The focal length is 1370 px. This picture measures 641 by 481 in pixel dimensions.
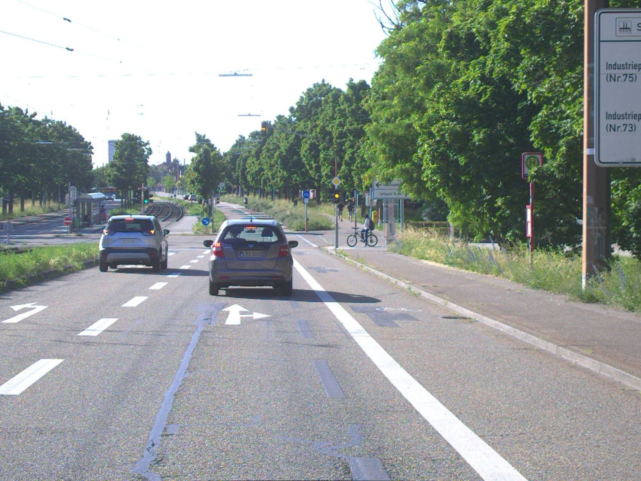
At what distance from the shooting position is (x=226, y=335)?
57.3ft

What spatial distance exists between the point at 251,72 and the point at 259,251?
127ft

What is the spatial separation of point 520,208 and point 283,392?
26026 millimetres

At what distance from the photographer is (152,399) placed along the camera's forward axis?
11.2 m

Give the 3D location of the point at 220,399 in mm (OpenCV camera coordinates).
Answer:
(-821, 1294, 11271)

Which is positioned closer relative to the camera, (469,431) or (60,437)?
(60,437)

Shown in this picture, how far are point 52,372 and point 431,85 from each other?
102ft

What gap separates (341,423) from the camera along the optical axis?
10.0 m

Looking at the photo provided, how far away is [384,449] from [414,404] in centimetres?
234

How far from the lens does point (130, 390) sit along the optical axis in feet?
38.8

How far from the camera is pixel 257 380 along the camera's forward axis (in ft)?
41.6

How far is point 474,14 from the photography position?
42419mm

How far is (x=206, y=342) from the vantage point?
16.5m

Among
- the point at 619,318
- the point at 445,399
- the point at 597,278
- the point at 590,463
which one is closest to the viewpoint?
the point at 590,463

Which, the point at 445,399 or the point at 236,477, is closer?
the point at 236,477

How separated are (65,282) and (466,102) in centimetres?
1357

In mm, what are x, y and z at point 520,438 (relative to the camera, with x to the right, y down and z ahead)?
(1381, 1357, 9525)

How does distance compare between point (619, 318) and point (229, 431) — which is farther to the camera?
point (619, 318)

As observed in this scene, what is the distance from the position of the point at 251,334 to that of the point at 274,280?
863 centimetres

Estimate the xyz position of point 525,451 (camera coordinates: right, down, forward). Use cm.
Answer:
(135, 138, 908)

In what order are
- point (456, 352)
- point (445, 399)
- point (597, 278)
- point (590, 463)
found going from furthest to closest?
point (597, 278) → point (456, 352) → point (445, 399) → point (590, 463)

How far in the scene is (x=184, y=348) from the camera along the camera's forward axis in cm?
1570

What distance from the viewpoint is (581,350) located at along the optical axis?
1555 centimetres
